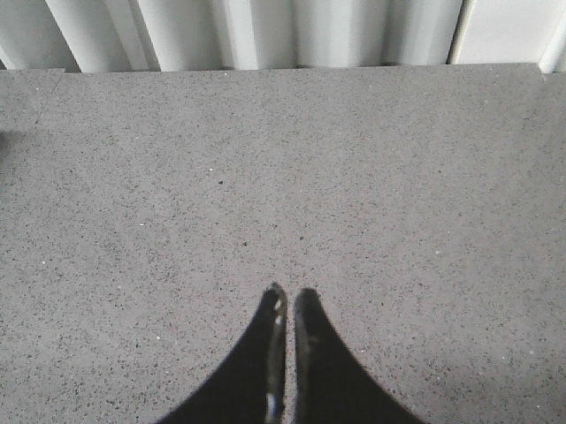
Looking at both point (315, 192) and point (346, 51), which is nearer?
point (315, 192)

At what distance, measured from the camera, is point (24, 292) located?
0.434 m

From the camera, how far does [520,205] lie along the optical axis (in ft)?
1.509

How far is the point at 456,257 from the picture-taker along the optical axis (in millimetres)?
428

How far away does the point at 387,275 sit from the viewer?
1.384 feet

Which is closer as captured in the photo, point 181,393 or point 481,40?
point 181,393

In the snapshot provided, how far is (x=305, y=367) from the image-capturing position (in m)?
0.077

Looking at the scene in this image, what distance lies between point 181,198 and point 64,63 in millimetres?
350

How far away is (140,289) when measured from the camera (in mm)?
430

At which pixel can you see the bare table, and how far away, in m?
[397, 177], 0.494 m

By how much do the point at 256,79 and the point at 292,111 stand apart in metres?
0.088

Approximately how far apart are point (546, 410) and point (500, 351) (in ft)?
0.172

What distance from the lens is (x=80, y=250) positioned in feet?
1.511

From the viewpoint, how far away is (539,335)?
37.8 centimetres

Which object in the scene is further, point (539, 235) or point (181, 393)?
point (539, 235)

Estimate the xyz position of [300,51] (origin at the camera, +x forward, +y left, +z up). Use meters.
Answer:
(0.634, -0.020, 0.220)

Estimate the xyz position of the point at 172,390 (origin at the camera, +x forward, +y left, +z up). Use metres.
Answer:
(0.370, 0.096, -0.160)

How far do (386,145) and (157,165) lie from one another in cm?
27.9
